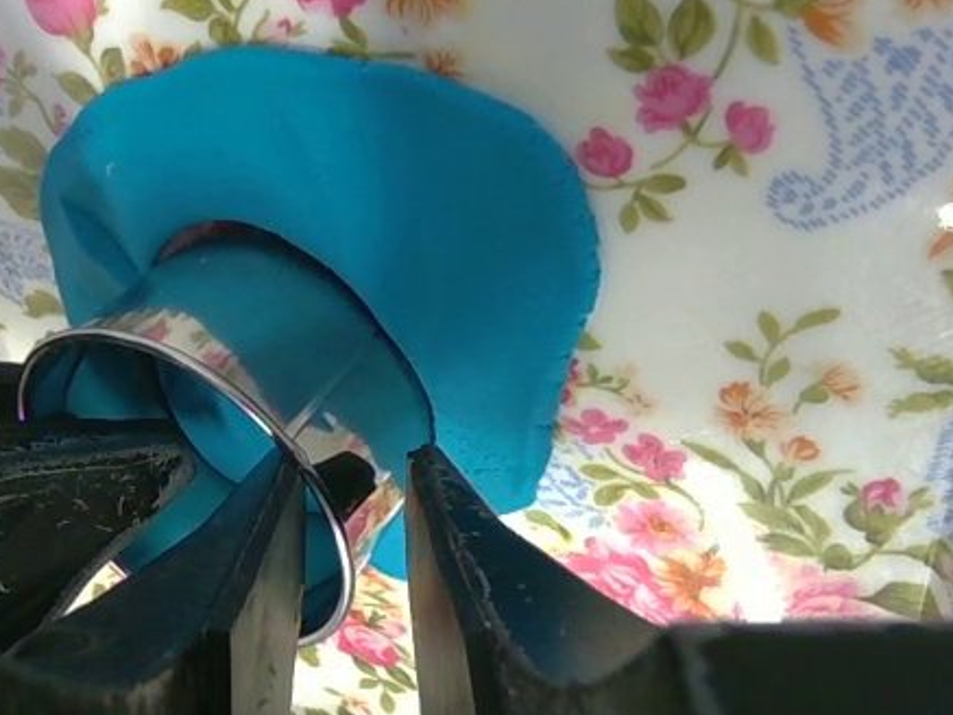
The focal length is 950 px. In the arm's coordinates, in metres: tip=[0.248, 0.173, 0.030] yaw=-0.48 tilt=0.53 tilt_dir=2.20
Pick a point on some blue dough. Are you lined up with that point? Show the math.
Blue dough: pixel (341, 153)
Where the gripper would land: (355, 466)
Gap right in the picture ≈ -0.013 m
Gap up in the picture ≈ 0.042 m
Picture right, in the arm's axes = (cos(yaw), sin(yaw)) = (cos(-0.48), sin(-0.48)) = (0.887, -0.462)
Picture up, in the arm's axes = (-sin(yaw), cos(yaw)) = (0.462, 0.887)
Move = gap right × picture right + gap up × picture up = -0.013 × (0.887, -0.462) + 0.042 × (0.462, 0.887) = (0.008, 0.043) m
Target = tip + move = (0.248, 0.173) + (0.008, 0.043) = (0.256, 0.216) m
Length of the move = √(0.008² + 0.043²) = 0.044 m
Lined up (within 0.02 m)? 0.044 ≥ 0.02, so no
